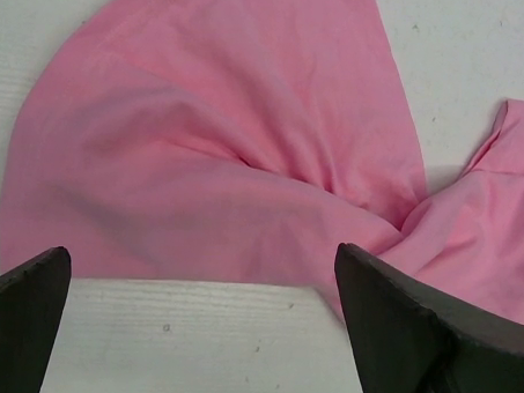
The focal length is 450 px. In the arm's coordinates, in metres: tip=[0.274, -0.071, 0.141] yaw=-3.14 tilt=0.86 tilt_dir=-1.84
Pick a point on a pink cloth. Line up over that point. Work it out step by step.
Pink cloth: pixel (216, 132)
Where the gripper would land: (149, 211)
Error right in the picture ≈ 0.043 m
Error up in the picture ≈ 0.048 m
Picture right, in the arm's axes = (cos(yaw), sin(yaw)) = (cos(-3.14), sin(-3.14)) = (-1.000, -0.002)
Picture up, in the arm's axes = (-sin(yaw), cos(yaw)) = (0.002, -1.000)
Move = error right · picture right + error up · picture up = 0.043 · (-1.000, -0.002) + 0.048 · (0.002, -1.000) = (-0.043, -0.048) m
Target = tip + move = (0.274, -0.071) + (-0.043, -0.048) = (0.231, -0.119) m
Length of the move = √((-0.043)² + (-0.048)²) = 0.064 m
Lined up before the move (within 0.02 m)? 0.064 ≥ 0.02, so no
